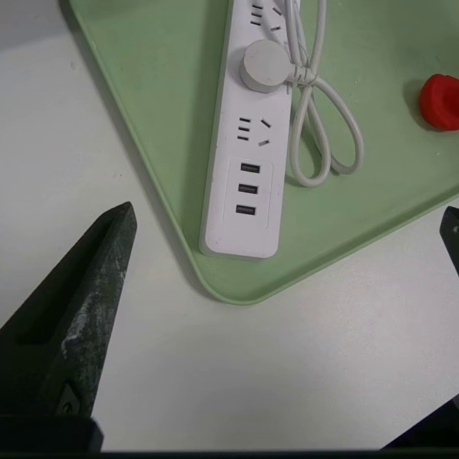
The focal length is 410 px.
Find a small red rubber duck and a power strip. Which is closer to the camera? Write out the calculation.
Small red rubber duck: at (453, 101), depth ≈ 32.1 cm
Power strip: at (252, 118), depth ≈ 27.2 cm
Compare the depths: 27.2 < 32.1
Closer: power strip
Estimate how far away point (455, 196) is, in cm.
33.0
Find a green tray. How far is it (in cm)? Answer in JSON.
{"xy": [397, 40], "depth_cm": 34.7}
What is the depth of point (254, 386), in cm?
28.5
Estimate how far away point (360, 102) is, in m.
0.330
